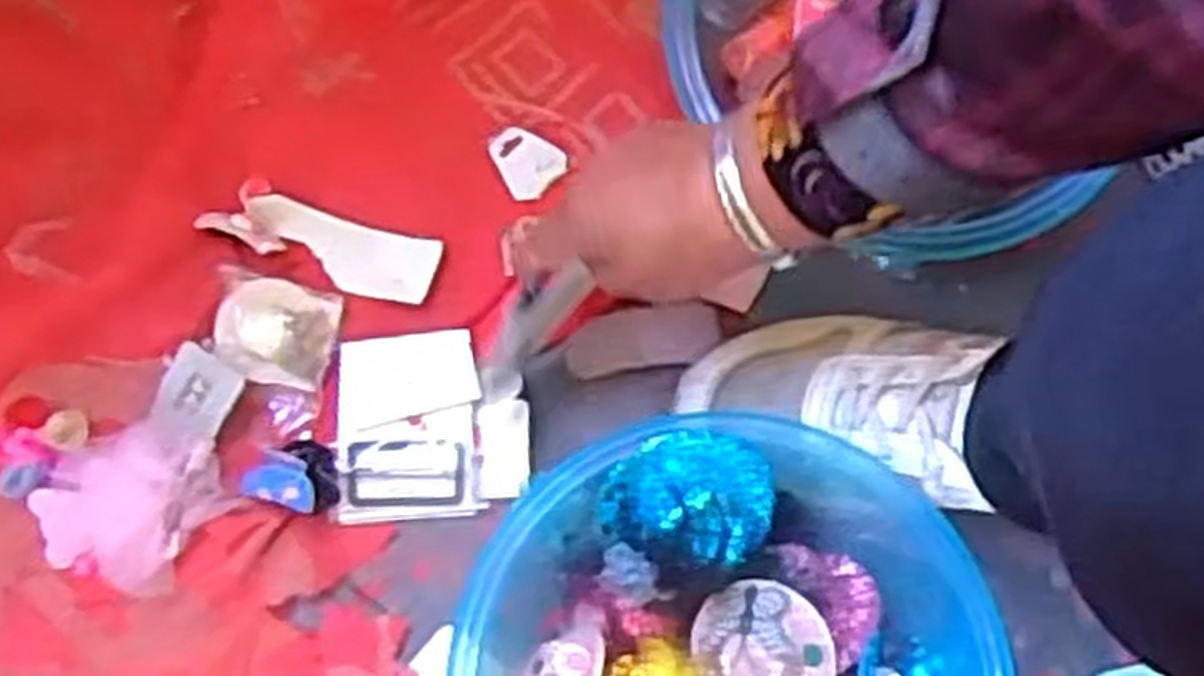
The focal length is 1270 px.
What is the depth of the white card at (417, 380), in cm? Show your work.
Opposite edges: (338, 389), (475, 366)
Physical size ≈ 6.7 cm
Size in pixels = √((475 - 338)² + (389 - 366)²) = 139 px
Depth = focal length × physical size / size in pixels = 1270 × 6.7 / 139 = 61.2 cm
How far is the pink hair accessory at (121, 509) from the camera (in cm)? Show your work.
Opposite edges: (44, 556), (219, 474)
Physical size ≈ 8.8 cm
Size in pixels = √((219 - 44)² + (556 - 474)²) = 193 px
Depth = focal length × physical size / size in pixels = 1270 × 8.8 / 193 = 57.9 cm
